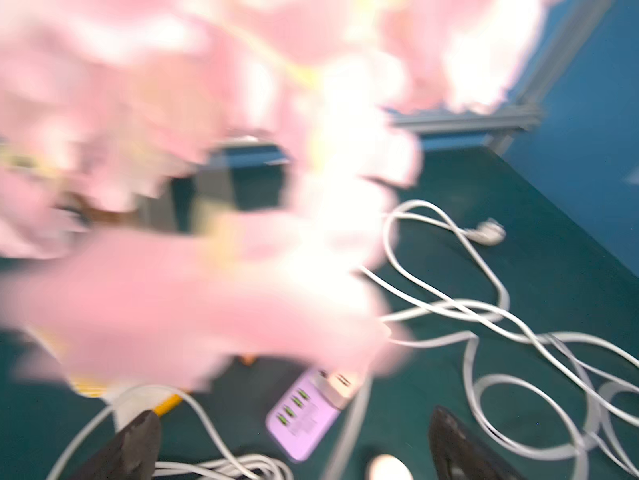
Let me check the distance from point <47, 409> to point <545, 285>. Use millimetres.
Approximately 682 mm.
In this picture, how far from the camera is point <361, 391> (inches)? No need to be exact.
Depth: 12 in.
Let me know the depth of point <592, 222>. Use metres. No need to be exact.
0.57 m.
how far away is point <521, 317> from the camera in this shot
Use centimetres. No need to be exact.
Depth: 42 cm.
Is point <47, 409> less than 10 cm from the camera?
no
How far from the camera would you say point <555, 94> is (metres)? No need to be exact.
I'd estimate 0.62 m.
